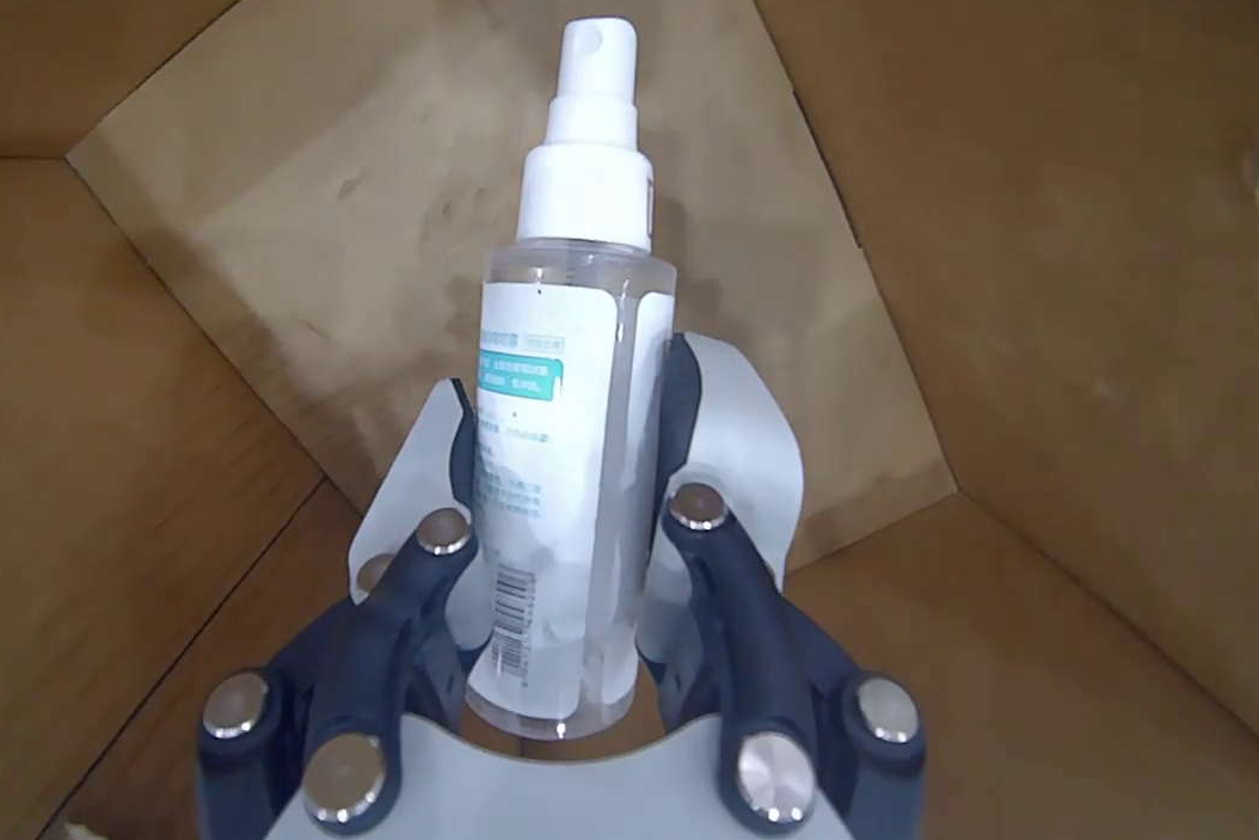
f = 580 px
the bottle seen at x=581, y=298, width 3.2 centimeters
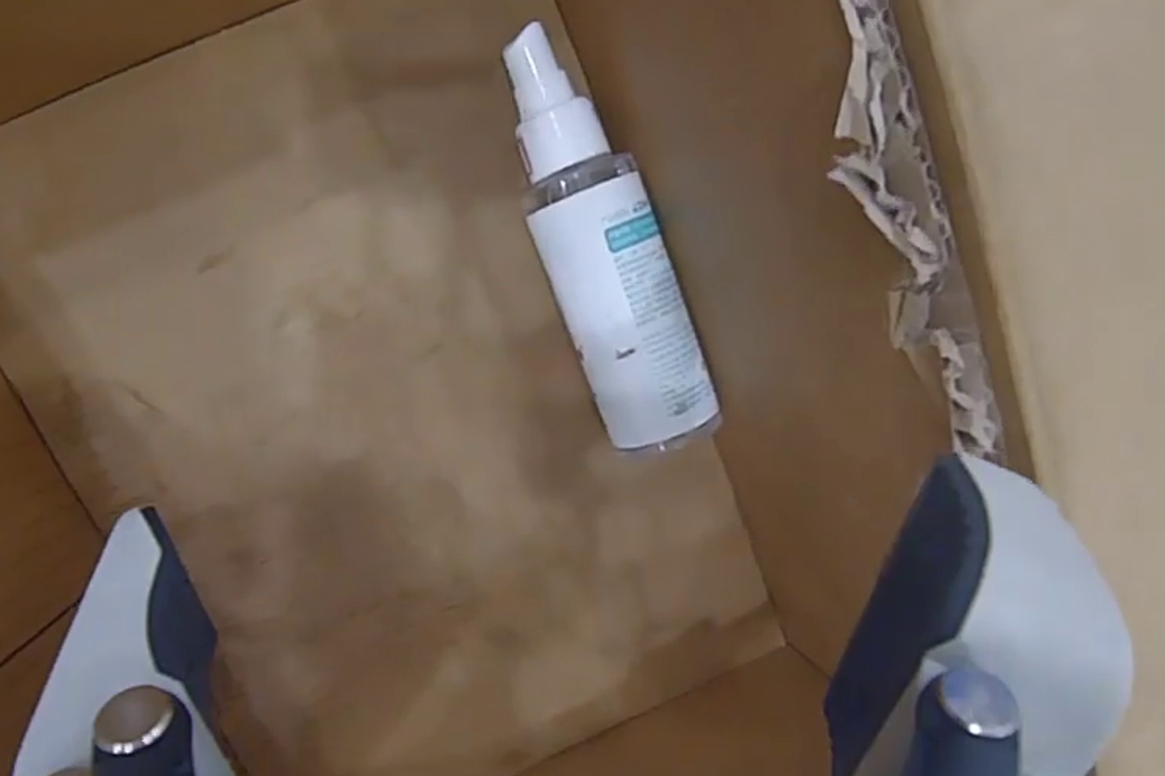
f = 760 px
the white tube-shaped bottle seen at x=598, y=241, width 3.9 centimeters
